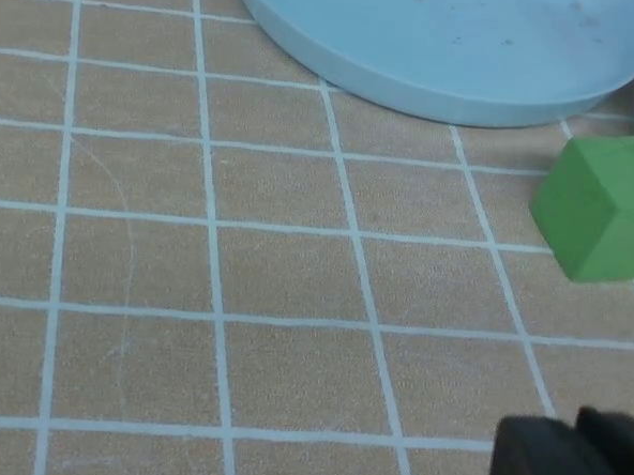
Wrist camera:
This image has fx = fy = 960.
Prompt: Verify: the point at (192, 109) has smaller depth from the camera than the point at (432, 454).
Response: No.

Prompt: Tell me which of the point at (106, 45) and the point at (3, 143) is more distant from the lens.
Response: The point at (106, 45).

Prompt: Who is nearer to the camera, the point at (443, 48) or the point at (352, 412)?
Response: The point at (352, 412).

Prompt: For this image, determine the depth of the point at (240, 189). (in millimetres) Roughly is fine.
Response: 317 mm.

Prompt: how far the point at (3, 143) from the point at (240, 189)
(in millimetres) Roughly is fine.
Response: 78 mm.

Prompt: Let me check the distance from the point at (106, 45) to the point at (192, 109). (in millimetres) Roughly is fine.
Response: 45 mm.

